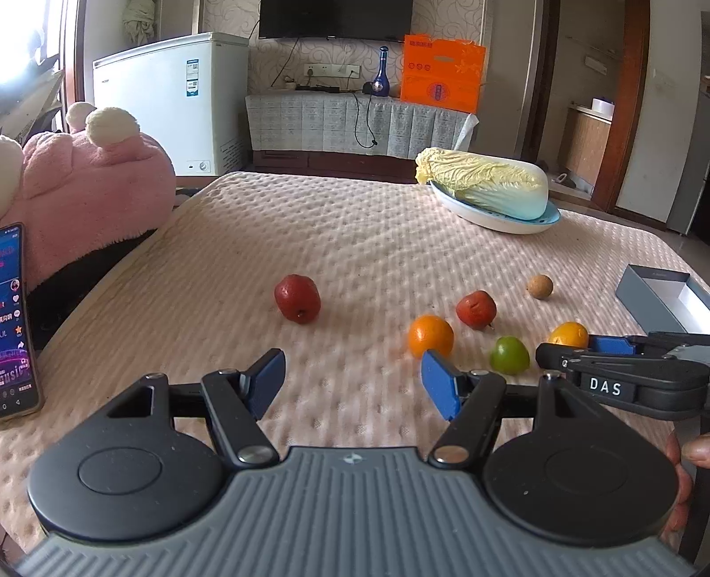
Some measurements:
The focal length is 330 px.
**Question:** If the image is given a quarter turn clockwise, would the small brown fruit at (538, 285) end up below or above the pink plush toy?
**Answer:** below

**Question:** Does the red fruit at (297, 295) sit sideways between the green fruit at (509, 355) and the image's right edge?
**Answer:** no

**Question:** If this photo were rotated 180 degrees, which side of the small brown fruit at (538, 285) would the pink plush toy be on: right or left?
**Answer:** right

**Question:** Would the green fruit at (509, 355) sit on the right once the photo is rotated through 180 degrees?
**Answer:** no

